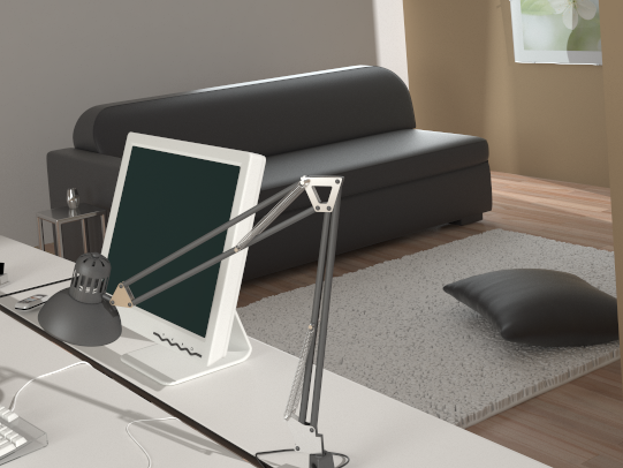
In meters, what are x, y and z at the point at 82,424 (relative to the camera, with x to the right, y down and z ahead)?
(-0.40, 0.33, 1.83)

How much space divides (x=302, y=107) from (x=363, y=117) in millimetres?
409

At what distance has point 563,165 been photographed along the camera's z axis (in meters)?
6.56

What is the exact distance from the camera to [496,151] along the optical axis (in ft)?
22.8

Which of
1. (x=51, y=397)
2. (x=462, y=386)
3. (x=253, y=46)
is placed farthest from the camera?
(x=253, y=46)

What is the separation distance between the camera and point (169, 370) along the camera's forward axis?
2022 millimetres

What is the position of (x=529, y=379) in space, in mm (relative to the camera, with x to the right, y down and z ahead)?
(714, 465, 3600)

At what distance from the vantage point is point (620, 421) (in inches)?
132

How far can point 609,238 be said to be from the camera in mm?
5302

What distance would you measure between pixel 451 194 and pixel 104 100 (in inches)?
82.1

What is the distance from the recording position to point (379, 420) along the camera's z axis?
5.87ft

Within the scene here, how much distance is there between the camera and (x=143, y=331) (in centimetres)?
202

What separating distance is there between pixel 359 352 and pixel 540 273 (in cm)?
78

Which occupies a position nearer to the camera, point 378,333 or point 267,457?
point 267,457

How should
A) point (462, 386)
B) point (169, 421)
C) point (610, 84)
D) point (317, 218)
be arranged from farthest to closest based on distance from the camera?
1. point (317, 218)
2. point (462, 386)
3. point (610, 84)
4. point (169, 421)

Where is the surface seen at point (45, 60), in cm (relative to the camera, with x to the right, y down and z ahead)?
(-152, -97, 565)

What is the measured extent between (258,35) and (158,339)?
15.8 feet

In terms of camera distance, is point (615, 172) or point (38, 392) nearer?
point (38, 392)

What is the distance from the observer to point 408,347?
3.95 metres

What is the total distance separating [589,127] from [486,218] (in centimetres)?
105

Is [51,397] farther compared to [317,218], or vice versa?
[317,218]

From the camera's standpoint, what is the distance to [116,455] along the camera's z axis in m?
1.71

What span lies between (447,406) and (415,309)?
3.01 ft
